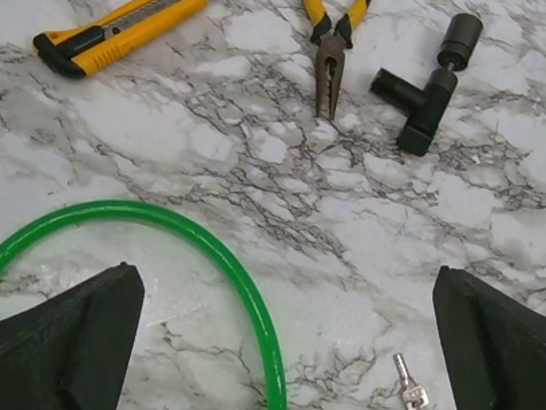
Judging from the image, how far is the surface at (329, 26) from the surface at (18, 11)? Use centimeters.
22.8 centimeters
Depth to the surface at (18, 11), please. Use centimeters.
38.5 centimeters
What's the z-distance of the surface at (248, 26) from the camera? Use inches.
16.5 inches
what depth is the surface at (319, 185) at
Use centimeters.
39.2 centimeters
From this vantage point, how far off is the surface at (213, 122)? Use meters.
0.390 meters
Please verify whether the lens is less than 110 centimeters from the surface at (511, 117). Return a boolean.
True
